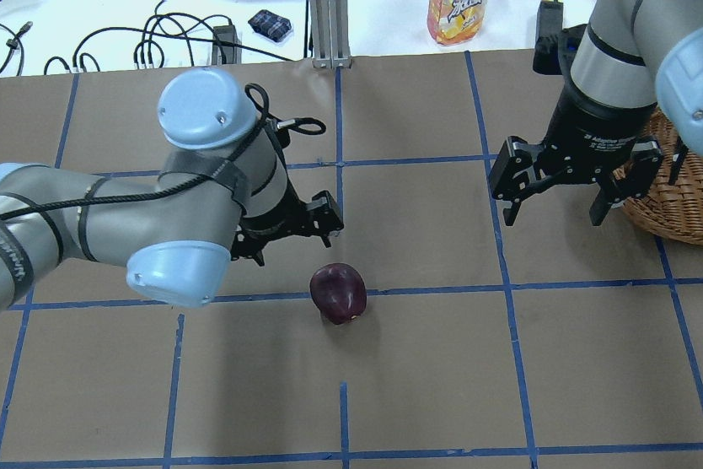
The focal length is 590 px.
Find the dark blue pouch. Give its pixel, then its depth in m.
(271, 26), 1.206 m
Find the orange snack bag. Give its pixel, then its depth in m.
(448, 21), 1.141 m
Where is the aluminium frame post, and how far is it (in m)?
(329, 18), 0.973 m
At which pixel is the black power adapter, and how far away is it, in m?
(227, 46), 1.172 m
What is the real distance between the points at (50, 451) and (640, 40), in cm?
81.2
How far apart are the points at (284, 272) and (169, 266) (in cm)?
44.7
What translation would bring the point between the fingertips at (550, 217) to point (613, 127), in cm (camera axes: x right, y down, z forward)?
-0.6, -5.0, -15.2
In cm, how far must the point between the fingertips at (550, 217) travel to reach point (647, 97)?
18.8
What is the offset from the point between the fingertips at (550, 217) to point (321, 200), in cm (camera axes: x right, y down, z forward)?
-24.4, -2.7, 5.2
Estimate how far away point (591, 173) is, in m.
0.542
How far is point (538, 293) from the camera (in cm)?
86.7
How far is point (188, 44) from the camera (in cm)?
120.3
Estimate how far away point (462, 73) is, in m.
1.044
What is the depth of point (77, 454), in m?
0.803
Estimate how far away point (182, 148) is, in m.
0.490
